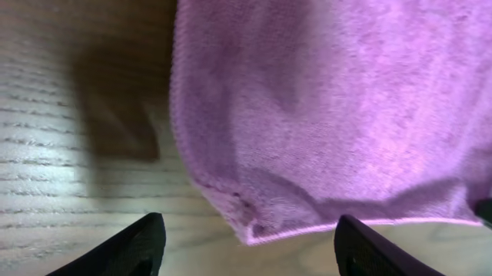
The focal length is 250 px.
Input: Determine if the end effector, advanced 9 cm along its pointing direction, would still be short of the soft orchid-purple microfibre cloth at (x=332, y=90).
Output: Nope.
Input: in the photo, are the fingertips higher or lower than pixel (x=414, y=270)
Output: Higher.
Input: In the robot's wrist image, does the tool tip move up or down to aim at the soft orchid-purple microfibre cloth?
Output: up
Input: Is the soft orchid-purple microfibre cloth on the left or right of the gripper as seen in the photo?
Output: right
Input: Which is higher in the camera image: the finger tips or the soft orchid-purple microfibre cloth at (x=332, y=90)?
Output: The soft orchid-purple microfibre cloth at (x=332, y=90).
